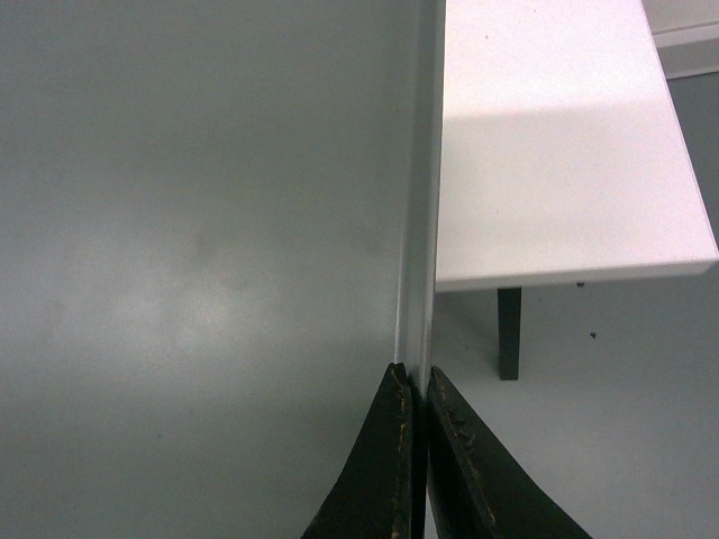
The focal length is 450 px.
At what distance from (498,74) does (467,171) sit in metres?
0.07

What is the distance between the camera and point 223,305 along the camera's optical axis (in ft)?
0.39

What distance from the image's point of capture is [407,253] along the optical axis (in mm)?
112

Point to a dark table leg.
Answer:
(508, 330)

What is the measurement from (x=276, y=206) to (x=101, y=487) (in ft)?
0.28

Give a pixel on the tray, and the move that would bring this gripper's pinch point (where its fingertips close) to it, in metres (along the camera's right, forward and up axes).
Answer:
(203, 225), offset (-0.055, 0.024, 0.037)

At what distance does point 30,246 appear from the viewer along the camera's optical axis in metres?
0.13

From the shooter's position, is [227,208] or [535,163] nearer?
[227,208]

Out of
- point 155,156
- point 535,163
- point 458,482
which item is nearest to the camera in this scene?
point 458,482

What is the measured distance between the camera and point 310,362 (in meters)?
0.11

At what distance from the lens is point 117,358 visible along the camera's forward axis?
0.393 ft

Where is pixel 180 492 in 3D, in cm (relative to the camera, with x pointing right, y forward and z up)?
(-4.6, 10.9, -5.3)

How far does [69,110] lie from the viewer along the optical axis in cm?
14.3

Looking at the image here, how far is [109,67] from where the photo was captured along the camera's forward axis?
144 mm

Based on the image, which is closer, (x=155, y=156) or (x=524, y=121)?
(x=155, y=156)

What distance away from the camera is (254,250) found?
121 mm

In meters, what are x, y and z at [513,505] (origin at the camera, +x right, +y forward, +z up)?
(0.020, 0.063, -0.032)

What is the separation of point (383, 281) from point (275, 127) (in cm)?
5.6

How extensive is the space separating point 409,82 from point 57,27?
129mm
